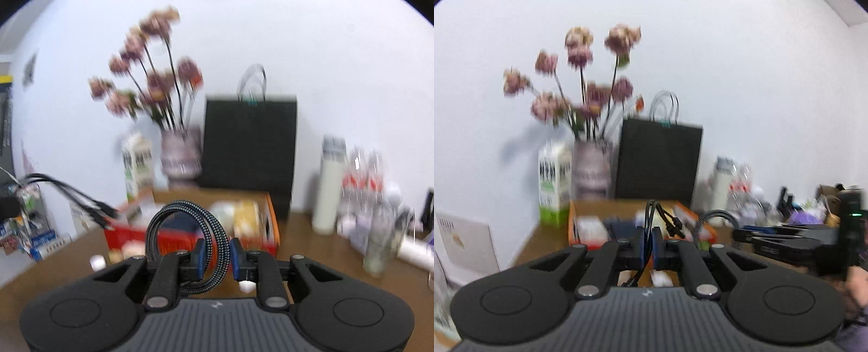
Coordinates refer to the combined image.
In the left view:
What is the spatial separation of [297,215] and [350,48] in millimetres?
584

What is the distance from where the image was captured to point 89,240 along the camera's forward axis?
40.0 cm

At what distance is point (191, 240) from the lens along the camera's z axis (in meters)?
0.32

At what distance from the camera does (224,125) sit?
525 millimetres

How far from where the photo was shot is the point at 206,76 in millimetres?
584

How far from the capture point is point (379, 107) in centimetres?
43.8

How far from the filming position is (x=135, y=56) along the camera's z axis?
1.266 ft

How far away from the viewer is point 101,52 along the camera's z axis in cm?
68.8

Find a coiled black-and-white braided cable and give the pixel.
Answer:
[217, 234]

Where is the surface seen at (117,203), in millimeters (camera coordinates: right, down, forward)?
(-484, 43, 891)

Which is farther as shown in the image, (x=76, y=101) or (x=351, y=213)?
(x=76, y=101)

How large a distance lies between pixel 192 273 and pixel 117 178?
88.7 centimetres

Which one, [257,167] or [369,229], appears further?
[257,167]

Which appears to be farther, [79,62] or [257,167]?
[79,62]

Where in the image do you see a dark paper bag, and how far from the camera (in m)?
[250,141], 0.513 m

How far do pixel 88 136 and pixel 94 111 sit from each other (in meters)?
0.14

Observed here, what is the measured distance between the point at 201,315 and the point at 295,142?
48.4 centimetres

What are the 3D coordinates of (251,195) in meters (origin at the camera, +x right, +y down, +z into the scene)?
(0.085, 0.002, 0.516)

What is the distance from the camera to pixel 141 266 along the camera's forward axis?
0.08 m
